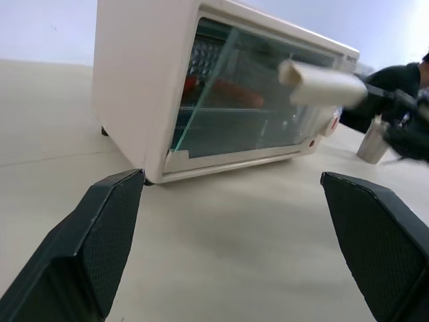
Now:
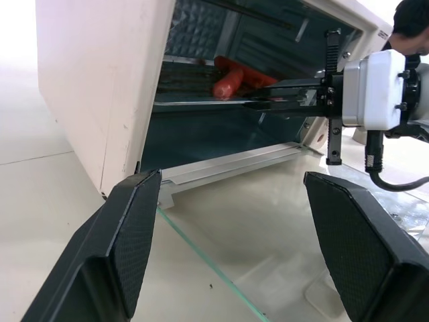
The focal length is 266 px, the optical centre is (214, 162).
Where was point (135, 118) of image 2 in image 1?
moved
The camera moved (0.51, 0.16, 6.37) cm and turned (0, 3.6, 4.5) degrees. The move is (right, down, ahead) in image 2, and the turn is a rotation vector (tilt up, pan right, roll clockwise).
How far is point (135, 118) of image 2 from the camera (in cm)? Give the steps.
Match in image 1: it moved, so can't triangulate
Estimated depth ≈ 14.9 cm
